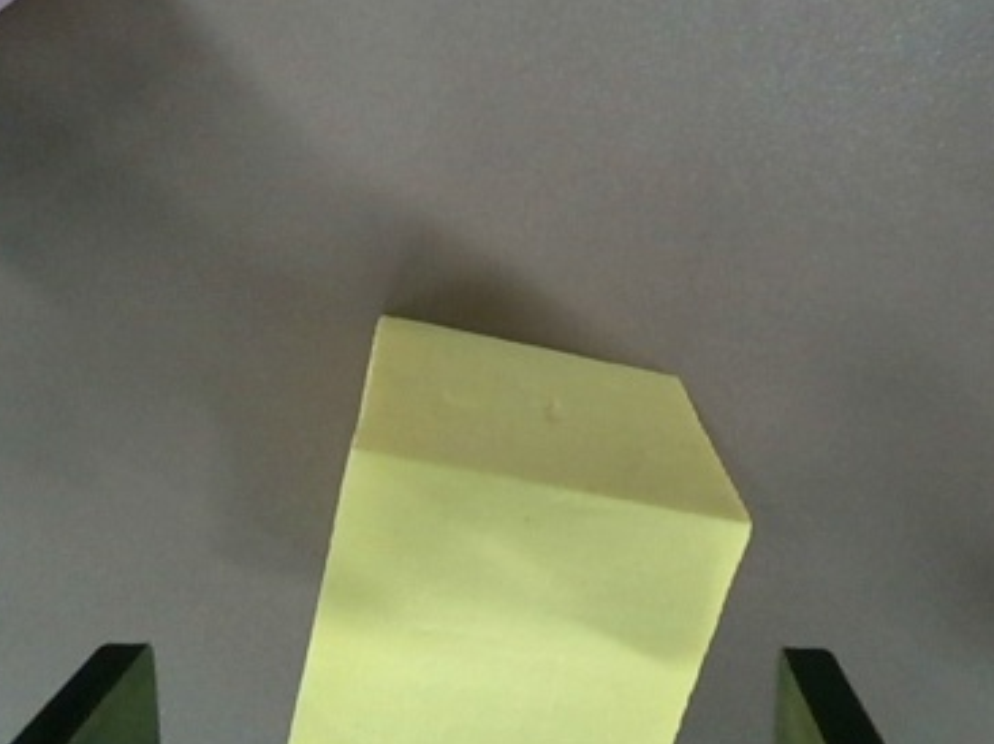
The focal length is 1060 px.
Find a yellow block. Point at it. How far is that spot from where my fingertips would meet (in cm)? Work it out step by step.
Where the fingertips would meet: pixel (466, 708), depth ≈ 16.4 cm
Yellow block: pixel (520, 574), depth ≈ 15.3 cm
Ahead = object depth − fingertip depth = 15.3 − 16.4 = -1.1 cm
Right of the fingertips ≈ 0.9 cm
Down from the fingertips ≈ -2.4 cm
Distance = √(ahead² + right² + down²) = √((-1.1)² + 0.9² + (-2.4)²) = 2.8 cm
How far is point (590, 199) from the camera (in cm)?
20.3
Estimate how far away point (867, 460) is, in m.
0.224
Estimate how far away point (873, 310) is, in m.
0.213
